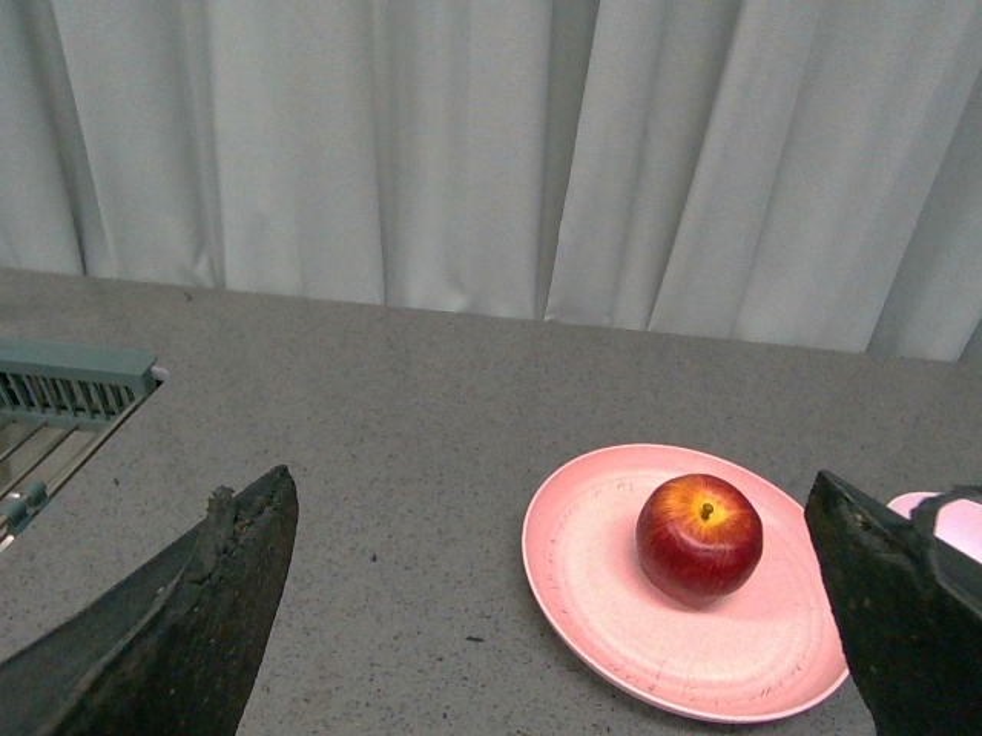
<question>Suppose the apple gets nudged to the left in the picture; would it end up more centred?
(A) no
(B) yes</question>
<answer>(B) yes</answer>
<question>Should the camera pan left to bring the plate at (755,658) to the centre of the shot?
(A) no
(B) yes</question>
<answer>(A) no</answer>
